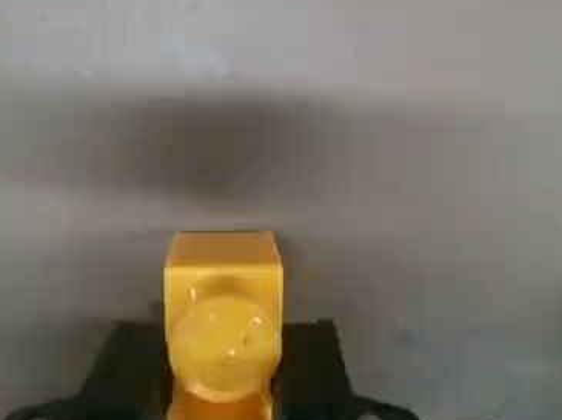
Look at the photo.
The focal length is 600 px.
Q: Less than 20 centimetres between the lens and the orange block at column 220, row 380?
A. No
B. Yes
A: B
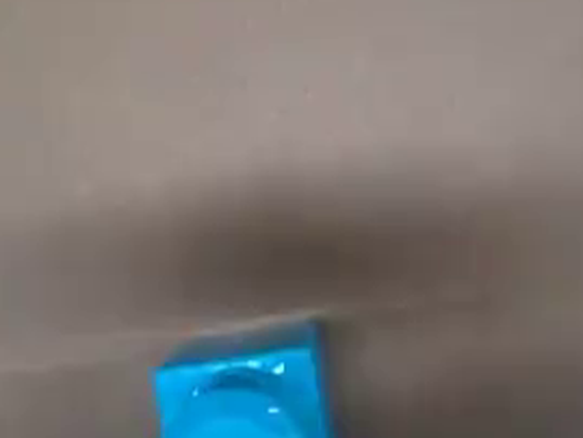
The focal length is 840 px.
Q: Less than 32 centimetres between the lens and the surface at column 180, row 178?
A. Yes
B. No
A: A
